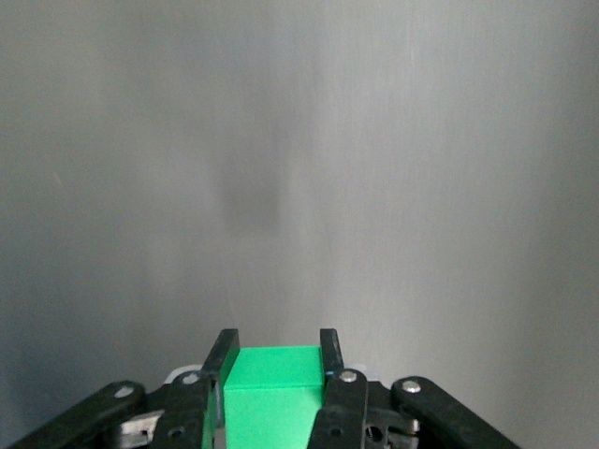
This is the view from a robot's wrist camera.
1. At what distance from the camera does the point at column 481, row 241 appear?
Approx. 259 millimeters
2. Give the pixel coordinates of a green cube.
column 270, row 393
